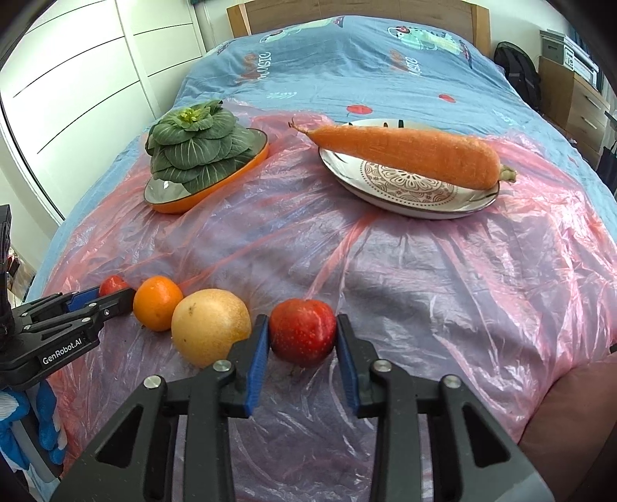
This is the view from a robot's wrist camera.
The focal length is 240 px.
Tell me how far it is between the red fruit seen at (x=303, y=326) and the blue bedsheet seen at (x=346, y=68). Tell me briefly.
=> 76.3 cm
In the real world, how wide is the red fruit seen at (x=303, y=326)? Tell me briefly.
=> Something like 3.0 cm.
How much distance separates the camera from the blue bedsheet? Tell me briefly.
=> 54.3 cm from the camera.
